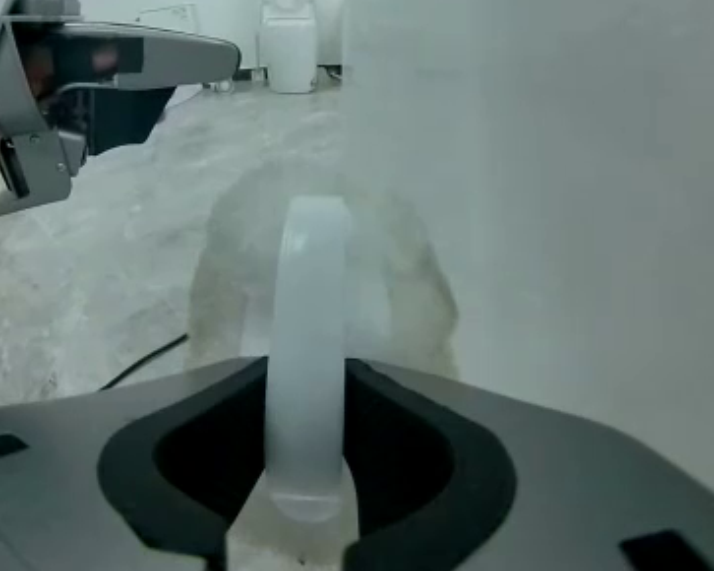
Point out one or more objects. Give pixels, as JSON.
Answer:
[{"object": "white bathtub wall", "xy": [646, 115]}, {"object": "white curved handle", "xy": [313, 292]}, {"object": "black cable", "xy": [144, 359]}]

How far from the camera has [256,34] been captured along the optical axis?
168.9 centimetres

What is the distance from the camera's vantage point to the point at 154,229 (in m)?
0.620

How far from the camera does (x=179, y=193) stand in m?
0.743

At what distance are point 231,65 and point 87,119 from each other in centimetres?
10.9

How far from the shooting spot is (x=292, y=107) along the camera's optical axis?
1.481 meters

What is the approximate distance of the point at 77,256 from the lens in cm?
51.2

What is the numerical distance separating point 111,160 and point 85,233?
56.0cm

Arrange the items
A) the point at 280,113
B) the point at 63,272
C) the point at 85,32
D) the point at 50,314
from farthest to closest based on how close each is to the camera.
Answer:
the point at 280,113 > the point at 63,272 > the point at 50,314 > the point at 85,32

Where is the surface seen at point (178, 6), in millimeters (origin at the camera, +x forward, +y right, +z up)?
(1149, -1121, 1751)

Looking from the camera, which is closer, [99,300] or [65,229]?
[99,300]

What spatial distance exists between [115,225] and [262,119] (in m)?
1.007

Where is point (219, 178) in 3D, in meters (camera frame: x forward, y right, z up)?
(0.836, -0.438, 0.332)

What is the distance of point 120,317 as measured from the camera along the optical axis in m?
0.438

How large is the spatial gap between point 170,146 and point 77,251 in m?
0.720

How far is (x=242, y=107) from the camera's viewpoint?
1.447 meters

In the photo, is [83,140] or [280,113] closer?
[83,140]

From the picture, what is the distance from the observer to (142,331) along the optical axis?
431 mm
